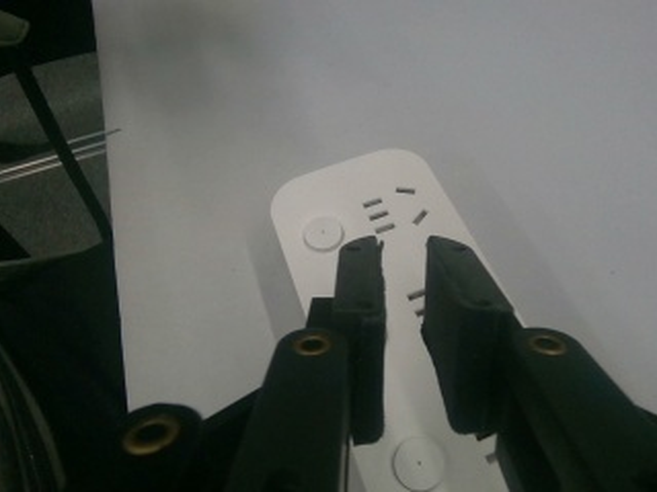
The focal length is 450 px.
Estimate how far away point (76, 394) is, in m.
0.262
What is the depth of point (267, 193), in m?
0.223
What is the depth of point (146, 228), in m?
0.215
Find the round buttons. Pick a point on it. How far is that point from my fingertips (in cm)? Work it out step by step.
Where the fingertips would meet: at (387, 271), depth ≈ 11.2 cm
Round buttons: at (323, 234), depth ≈ 16.8 cm
Forward = object depth − fingertip depth = 16.8 − 11.2 = 5.6 cm
Right of the fingertips ≈ -2.0 cm
Down from the fingertips ≈ -1.1 cm
Straight-line distance = √(forward² + right² + down²) = √(5.6² + (-2.0)² + (-1.1)²) = 6.0 cm
